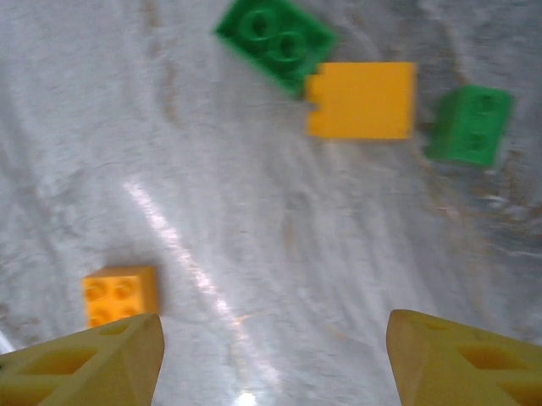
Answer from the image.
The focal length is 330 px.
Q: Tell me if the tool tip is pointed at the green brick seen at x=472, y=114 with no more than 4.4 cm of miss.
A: no
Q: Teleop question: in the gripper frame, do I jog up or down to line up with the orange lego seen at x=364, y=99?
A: The gripper should go up.
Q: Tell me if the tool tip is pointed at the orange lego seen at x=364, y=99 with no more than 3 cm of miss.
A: no
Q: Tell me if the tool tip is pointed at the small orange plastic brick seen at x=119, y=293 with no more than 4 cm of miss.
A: no
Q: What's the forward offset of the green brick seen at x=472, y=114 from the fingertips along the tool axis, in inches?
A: 3 in in the pointing direction.
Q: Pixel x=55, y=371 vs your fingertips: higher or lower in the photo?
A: Pixel x=55, y=371 is lower in the photo.
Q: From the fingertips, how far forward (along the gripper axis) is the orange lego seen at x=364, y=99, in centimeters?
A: Approximately 8 cm.
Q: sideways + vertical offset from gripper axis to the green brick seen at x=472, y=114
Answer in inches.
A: Go 3 in right and 2 in up.
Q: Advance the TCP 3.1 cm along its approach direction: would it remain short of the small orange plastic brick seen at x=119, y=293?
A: yes
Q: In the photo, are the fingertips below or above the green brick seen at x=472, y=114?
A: The fingertips appear below the green brick seen at x=472, y=114 in the photo.
